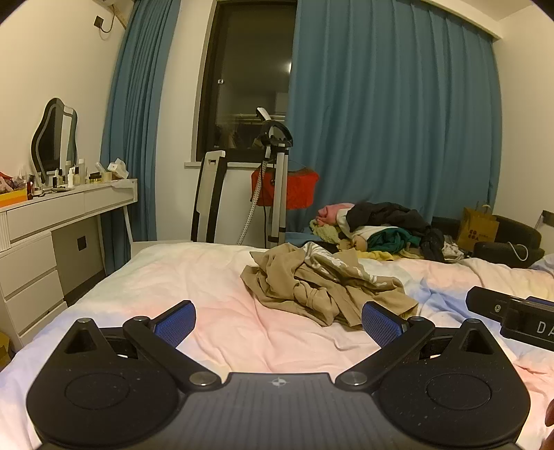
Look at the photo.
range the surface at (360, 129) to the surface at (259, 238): 3 ft
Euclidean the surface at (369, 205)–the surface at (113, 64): 7 ft
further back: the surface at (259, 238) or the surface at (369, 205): The surface at (259, 238)
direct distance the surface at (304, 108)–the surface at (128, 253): 5 ft
